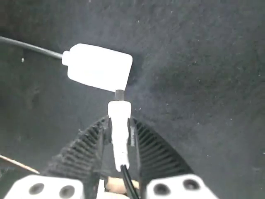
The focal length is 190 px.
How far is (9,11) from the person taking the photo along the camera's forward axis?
0.150m

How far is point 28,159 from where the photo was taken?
8.53 inches

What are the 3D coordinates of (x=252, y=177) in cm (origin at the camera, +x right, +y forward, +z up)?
(14.3, 21.9, -9.5)

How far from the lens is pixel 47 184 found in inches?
2.95

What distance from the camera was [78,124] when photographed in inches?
7.67

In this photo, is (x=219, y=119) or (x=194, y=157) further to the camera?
(x=194, y=157)

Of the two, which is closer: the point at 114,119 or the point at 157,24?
the point at 114,119

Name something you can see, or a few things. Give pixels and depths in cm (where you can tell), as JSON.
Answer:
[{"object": "desk", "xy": [207, 62], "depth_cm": 16.3}, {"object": "white socket", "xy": [98, 67], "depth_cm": 14.8}, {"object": "white plug", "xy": [119, 111]}]

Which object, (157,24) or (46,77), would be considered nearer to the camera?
(157,24)

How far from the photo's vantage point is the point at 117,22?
15.2 cm

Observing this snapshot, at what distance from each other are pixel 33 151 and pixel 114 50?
0.148 metres

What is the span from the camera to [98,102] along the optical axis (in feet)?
0.600

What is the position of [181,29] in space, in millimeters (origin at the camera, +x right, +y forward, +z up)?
(42, 153, 54)

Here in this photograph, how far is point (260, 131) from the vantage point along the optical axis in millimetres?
192

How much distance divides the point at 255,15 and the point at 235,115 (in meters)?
0.091

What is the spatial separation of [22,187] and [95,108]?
11.5 centimetres

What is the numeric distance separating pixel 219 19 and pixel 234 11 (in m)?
0.012

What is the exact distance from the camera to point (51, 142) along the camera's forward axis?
206mm
